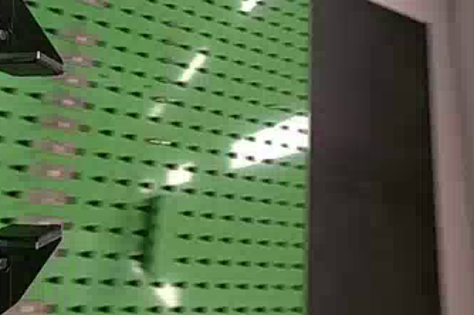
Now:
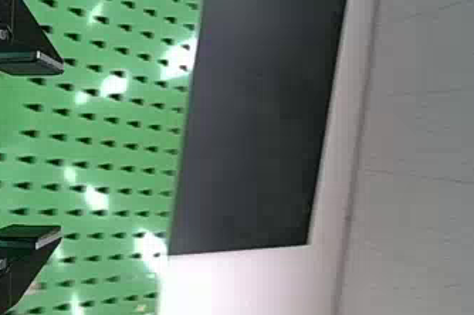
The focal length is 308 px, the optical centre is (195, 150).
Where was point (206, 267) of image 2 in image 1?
out of view
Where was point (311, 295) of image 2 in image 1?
out of view
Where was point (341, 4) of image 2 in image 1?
[426, 102]
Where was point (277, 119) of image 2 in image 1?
[385, 220]
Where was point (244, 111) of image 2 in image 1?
[353, 216]
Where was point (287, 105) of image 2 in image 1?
[392, 205]
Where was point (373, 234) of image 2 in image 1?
out of view
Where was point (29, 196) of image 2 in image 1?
out of view
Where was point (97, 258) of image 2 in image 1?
out of view
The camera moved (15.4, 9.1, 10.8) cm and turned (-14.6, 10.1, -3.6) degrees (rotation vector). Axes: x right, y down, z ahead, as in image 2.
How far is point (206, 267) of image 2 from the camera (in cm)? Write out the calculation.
Same point in image 1: out of view, so can't triangulate
Depth by eye: about 90.1 cm
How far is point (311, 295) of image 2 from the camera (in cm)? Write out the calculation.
Same point in image 1: out of view, so can't triangulate
Depth by eye: about 116.5 cm
